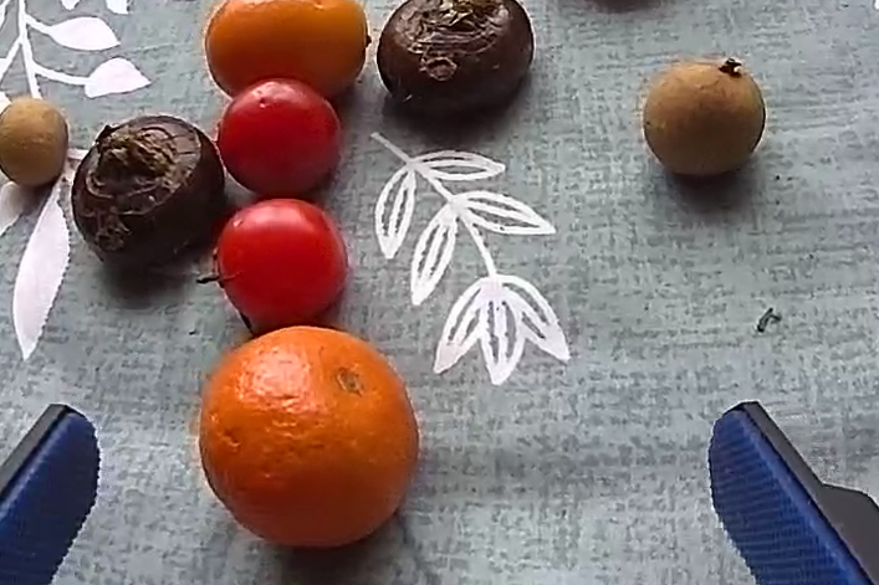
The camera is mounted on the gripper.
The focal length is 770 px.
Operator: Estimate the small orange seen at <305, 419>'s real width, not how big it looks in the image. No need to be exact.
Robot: ~4cm
